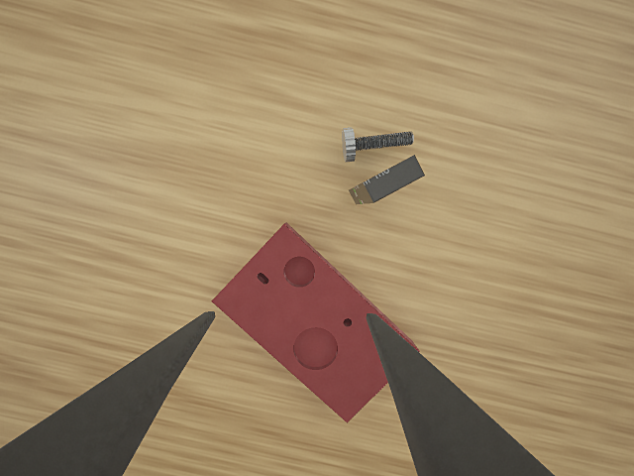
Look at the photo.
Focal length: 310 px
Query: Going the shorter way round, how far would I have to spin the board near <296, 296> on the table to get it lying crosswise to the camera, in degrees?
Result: 44 degrees
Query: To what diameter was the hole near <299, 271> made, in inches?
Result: 1 inch
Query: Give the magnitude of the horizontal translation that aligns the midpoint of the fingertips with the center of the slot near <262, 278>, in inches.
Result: 1 inch
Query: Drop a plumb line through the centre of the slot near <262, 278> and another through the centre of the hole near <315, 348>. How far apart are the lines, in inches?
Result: 3 inches
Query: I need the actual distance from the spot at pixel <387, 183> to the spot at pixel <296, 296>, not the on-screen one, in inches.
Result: 4 inches
